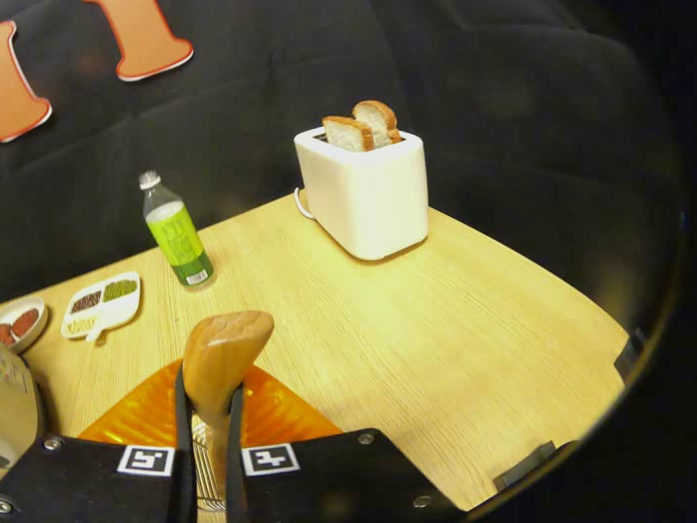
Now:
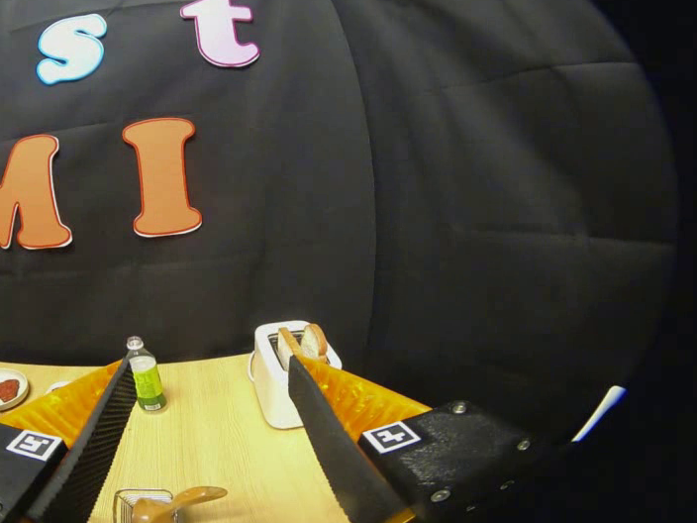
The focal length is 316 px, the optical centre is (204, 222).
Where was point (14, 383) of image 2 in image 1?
[32, 314]
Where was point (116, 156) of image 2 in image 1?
[80, 15]
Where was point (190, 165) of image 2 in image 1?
[164, 3]
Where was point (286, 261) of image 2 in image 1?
[300, 85]
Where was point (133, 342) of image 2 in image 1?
[145, 177]
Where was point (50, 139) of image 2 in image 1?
[6, 24]
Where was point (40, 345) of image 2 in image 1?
[52, 256]
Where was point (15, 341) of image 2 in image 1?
[25, 262]
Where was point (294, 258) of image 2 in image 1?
[307, 80]
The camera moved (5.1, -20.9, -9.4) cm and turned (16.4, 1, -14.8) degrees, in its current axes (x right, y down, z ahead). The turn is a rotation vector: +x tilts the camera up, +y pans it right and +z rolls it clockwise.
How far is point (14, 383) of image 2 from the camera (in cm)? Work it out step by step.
In image 1: (32, 314)
Lens distortion: too large to triangulate
Estimated depth ≈ 60.0 cm
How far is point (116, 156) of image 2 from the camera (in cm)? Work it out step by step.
In image 1: (80, 15)
Lens distortion: too large to triangulate
Estimated depth ≈ 70.7 cm
